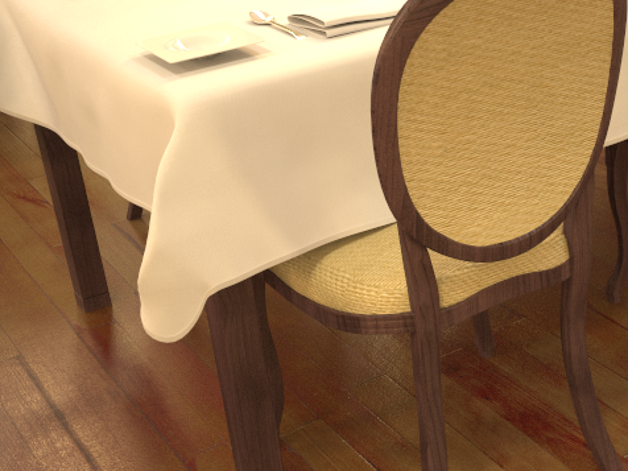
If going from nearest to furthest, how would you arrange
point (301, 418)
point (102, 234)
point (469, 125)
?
1. point (469, 125)
2. point (301, 418)
3. point (102, 234)

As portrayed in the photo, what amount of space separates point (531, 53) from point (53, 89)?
102 cm

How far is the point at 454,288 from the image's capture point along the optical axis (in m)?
1.73

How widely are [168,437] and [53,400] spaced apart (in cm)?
31

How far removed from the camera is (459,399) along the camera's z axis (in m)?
2.26

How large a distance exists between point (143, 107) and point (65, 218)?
3.05 feet

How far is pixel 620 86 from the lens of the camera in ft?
6.72

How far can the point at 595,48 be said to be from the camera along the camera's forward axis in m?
1.66

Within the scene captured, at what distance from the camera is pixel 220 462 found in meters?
2.18

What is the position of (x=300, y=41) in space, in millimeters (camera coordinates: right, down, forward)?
(-20, -310, 1895)

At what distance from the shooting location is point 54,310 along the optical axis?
282 cm

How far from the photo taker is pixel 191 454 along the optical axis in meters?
2.21

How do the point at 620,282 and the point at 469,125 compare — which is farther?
the point at 620,282

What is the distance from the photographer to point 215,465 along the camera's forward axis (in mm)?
2171

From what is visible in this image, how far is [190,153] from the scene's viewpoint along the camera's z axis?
66.6 inches

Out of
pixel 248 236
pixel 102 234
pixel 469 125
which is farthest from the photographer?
pixel 102 234

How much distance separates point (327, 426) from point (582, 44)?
3.08 ft

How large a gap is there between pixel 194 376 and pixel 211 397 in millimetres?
99

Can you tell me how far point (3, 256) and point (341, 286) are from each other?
1598 millimetres

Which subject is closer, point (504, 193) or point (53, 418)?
point (504, 193)

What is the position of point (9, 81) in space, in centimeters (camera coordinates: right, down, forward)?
(-60, -31, 243)

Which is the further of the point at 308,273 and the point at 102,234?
the point at 102,234

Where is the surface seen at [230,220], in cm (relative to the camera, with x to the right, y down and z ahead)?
(-12, -2, 172)
